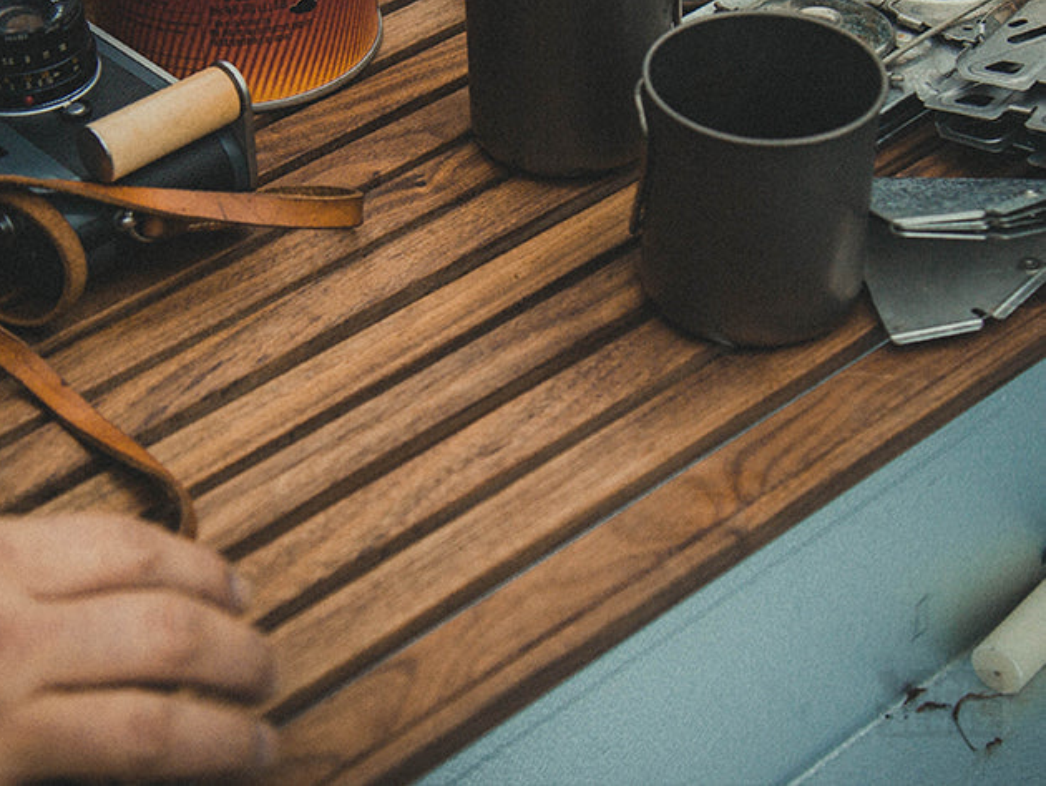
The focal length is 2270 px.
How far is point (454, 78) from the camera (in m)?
0.846
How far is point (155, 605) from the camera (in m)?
0.622
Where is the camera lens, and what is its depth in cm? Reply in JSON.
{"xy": [19, 44], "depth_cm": 74.2}
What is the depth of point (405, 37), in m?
0.869
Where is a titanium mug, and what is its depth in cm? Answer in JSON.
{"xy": [756, 173], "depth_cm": 66.5}
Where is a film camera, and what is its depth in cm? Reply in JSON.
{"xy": [19, 107], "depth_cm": 75.3}
